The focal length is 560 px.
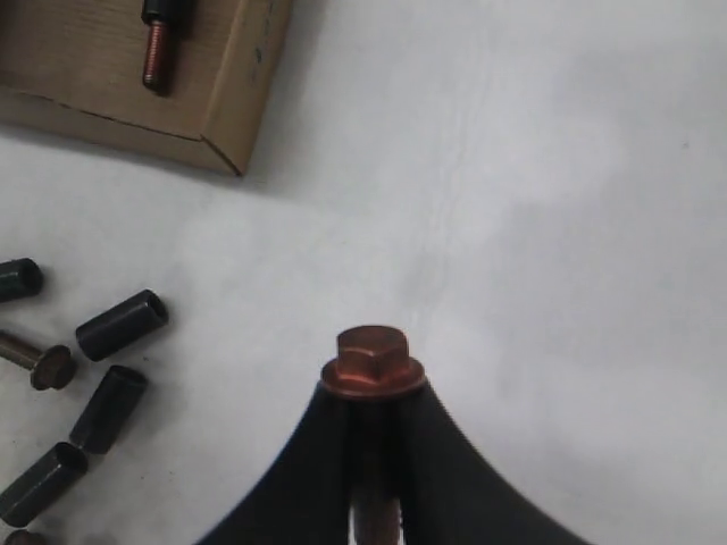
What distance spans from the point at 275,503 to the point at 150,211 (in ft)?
0.63

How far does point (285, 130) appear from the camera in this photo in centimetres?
24.4

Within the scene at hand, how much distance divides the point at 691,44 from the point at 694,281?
10.1 centimetres

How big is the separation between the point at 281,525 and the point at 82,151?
8.84 inches

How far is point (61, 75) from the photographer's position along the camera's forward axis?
24.4 cm

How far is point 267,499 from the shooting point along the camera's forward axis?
0.07 meters

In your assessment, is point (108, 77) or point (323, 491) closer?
point (323, 491)

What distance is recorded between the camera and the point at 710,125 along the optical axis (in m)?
0.24

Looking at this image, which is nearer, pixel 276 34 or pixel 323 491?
pixel 323 491

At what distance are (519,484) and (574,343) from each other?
61 millimetres

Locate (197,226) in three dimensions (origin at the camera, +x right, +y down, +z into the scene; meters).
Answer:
(-0.073, -0.009, 0.240)

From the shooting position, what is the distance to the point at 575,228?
0.770 feet

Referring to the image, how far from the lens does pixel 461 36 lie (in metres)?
0.24

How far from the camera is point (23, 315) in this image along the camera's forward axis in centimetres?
23.8

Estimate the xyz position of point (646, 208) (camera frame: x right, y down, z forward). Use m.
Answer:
(0.117, -0.017, 0.234)

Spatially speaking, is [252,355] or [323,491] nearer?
[323,491]

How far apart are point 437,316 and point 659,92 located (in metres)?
0.13

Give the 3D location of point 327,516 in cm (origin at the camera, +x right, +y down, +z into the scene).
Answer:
(-0.5, 3.4, 7.1)

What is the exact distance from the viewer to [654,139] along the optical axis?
0.24 metres

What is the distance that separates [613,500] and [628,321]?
0.07 m

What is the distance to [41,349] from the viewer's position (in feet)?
0.78
